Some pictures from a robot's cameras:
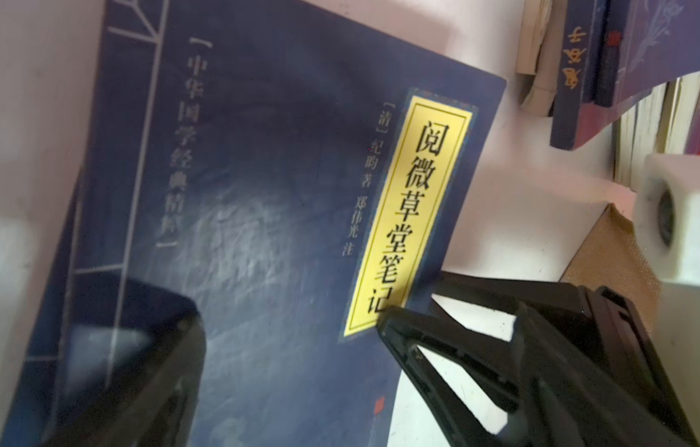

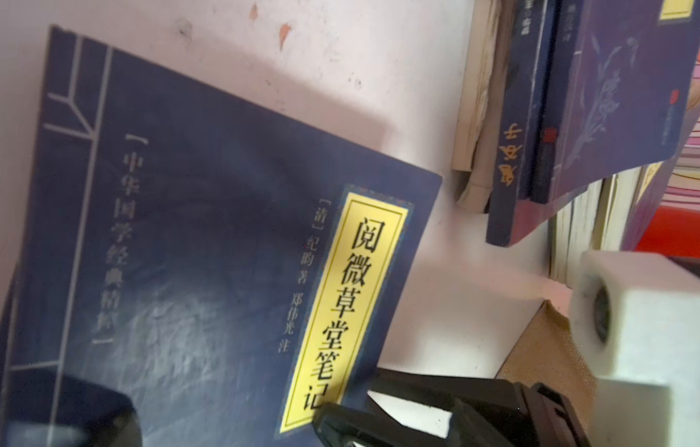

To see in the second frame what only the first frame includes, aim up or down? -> down
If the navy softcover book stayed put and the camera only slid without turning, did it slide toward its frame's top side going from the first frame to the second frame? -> yes
